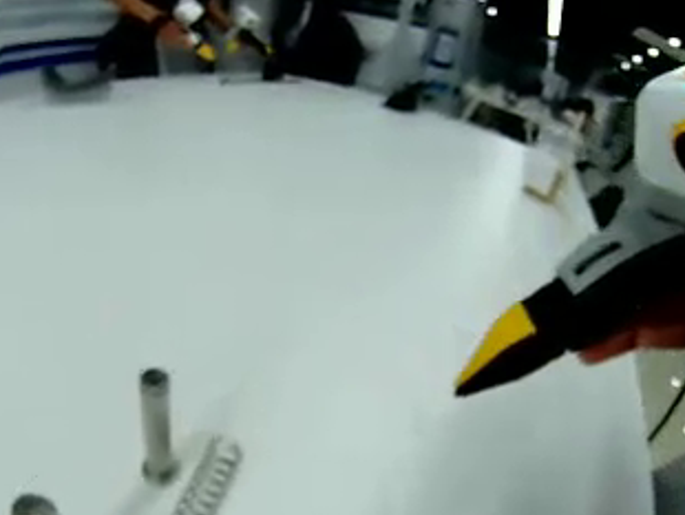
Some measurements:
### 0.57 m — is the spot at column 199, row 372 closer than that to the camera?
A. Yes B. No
A

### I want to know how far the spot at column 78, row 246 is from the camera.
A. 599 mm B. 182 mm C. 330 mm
C

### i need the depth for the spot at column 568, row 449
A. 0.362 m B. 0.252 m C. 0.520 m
B

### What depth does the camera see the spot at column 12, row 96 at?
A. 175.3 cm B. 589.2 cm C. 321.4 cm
A

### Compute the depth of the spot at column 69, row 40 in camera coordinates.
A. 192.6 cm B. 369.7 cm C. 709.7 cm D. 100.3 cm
A

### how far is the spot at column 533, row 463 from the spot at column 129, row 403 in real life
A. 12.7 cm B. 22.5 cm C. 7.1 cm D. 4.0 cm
B

